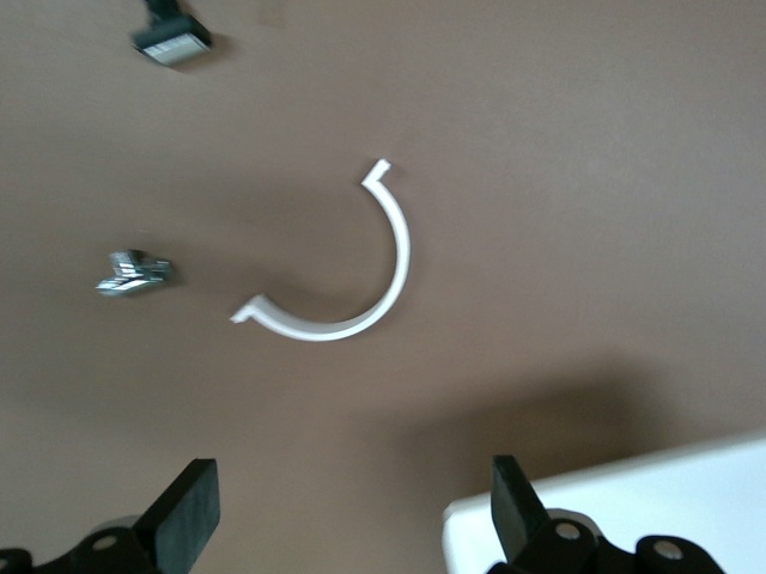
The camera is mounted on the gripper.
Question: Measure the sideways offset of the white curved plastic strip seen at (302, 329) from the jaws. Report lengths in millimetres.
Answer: left: 67 millimetres

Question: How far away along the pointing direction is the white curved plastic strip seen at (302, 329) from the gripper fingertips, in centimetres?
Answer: about 26.2 centimetres

